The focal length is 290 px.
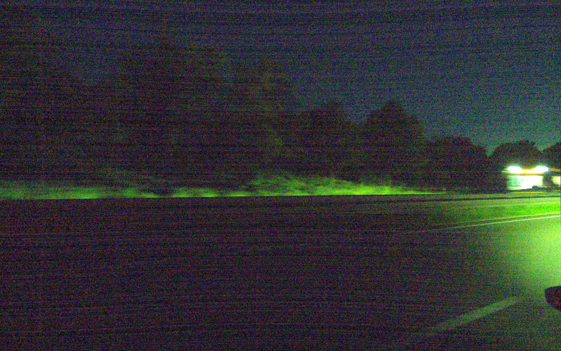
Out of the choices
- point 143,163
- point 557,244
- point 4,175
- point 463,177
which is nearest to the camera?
point 557,244

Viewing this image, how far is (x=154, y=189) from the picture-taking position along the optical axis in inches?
999

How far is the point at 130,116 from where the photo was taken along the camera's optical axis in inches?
1286

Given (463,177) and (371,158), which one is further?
(463,177)

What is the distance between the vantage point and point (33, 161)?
942 inches

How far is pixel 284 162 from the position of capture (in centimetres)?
5018

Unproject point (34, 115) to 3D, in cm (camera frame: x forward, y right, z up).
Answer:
(2889, -2488, 604)

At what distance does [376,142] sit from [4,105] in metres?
47.7

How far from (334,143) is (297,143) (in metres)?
7.74

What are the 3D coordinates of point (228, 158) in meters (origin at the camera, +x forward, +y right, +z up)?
(36.24, -6.78, 2.26)

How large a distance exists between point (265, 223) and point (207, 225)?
4.73 feet

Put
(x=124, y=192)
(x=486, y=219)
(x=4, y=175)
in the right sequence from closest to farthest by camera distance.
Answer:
(x=486, y=219)
(x=124, y=192)
(x=4, y=175)

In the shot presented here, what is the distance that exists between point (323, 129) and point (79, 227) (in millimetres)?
36830

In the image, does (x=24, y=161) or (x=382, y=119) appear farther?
(x=382, y=119)

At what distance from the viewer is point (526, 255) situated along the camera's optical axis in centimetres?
583

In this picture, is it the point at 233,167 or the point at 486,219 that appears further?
the point at 233,167

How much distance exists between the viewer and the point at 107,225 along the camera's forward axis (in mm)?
5328

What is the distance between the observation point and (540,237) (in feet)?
25.1

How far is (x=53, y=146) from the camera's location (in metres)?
25.7

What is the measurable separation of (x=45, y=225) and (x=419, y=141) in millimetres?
44103

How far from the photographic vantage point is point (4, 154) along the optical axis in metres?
27.1

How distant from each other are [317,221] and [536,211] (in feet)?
41.0

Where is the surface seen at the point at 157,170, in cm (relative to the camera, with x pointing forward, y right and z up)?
(3457, -1500, 82)
